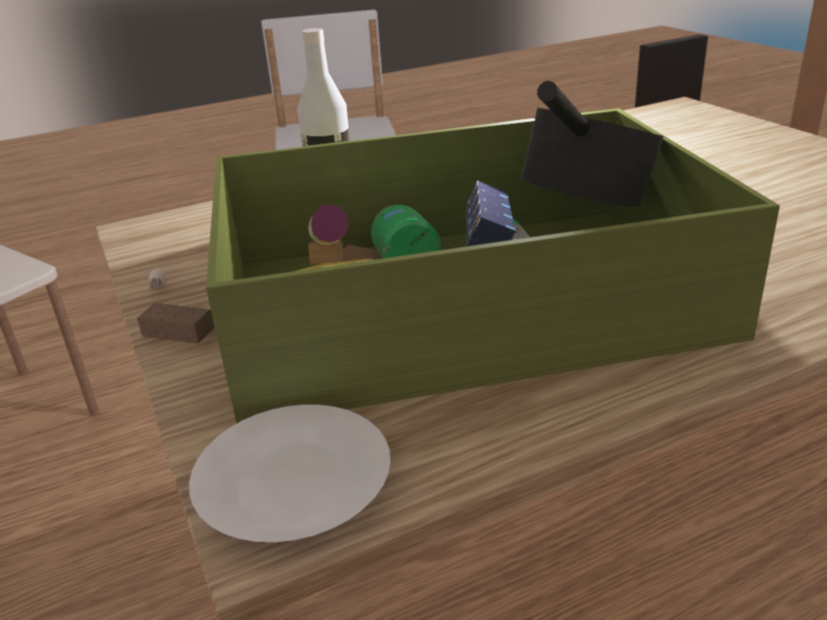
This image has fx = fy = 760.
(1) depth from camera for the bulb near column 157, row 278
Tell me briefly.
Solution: Somewhere near 109.2 cm.
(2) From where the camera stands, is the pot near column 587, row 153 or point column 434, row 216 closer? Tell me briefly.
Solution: That would be the pot near column 587, row 153.
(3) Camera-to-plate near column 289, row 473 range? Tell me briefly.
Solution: Its depth is about 74.0 cm.
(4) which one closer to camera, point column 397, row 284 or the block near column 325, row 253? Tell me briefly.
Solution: That would be point column 397, row 284.
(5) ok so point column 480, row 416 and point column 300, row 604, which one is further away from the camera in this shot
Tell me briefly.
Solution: It would be point column 300, row 604.
